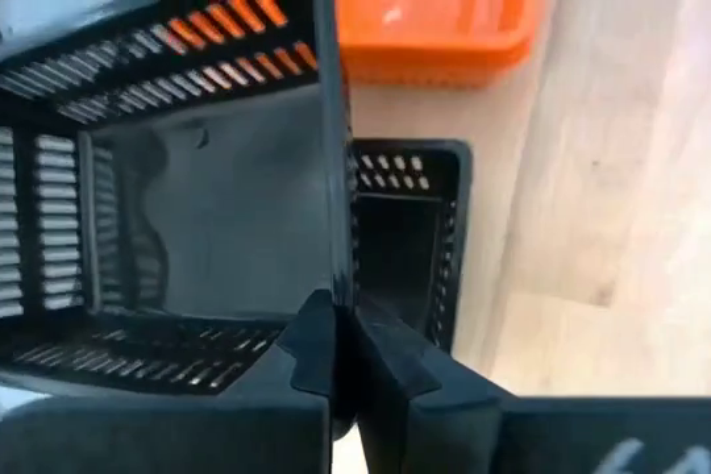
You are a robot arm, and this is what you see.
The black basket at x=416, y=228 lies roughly 134 millimetres from the fingertips.
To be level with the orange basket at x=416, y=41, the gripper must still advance 109 millimetres.
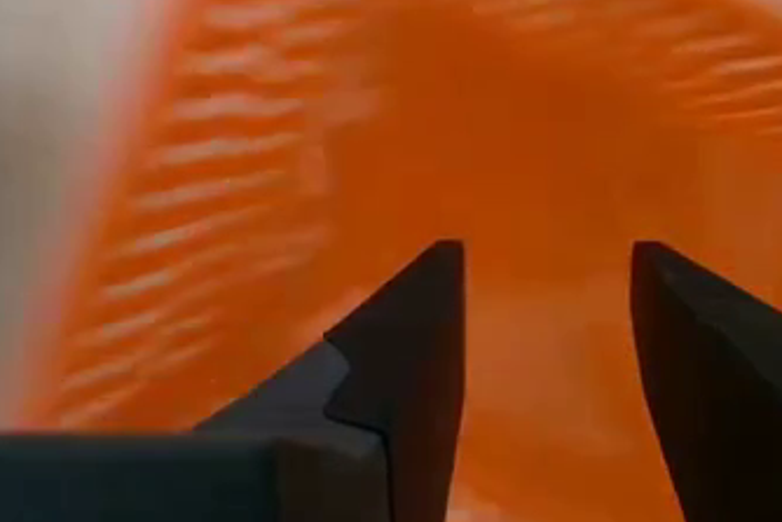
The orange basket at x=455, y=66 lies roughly 61 millimetres from the fingertips.
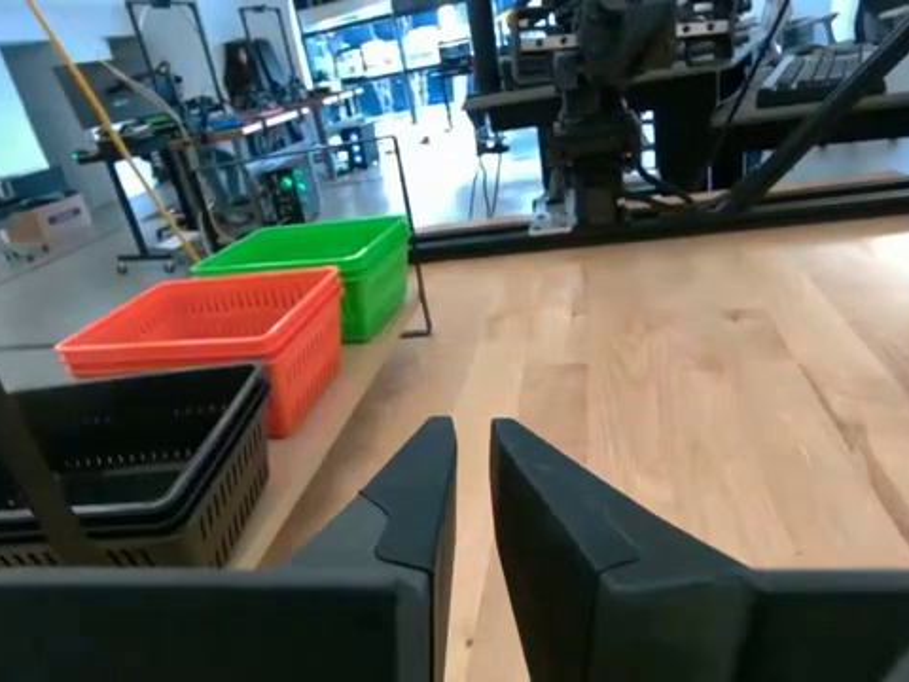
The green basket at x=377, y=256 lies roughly 373 millimetres from the fingertips.
